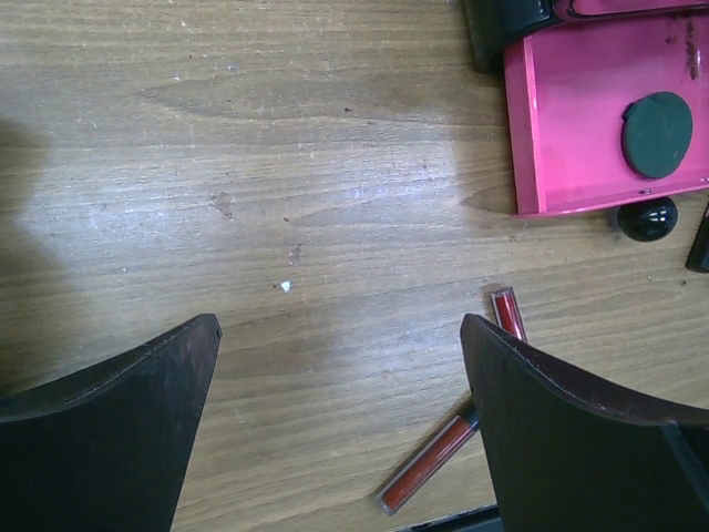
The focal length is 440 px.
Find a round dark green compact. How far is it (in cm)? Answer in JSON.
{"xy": [658, 124], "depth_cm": 26.7}
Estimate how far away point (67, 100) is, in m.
0.200
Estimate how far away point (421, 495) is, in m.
0.250
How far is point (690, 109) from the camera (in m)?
0.283
